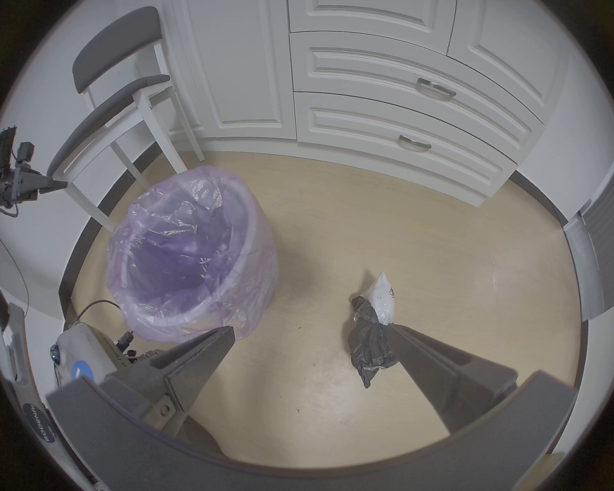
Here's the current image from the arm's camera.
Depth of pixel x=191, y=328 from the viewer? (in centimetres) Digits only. 13.7
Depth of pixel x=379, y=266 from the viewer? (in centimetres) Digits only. 40.9
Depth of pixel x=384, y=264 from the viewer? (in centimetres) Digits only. 41.1
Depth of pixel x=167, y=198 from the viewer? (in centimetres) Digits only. 22.2
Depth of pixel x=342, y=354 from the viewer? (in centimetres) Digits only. 31.7
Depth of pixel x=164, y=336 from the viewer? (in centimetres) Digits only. 13.6
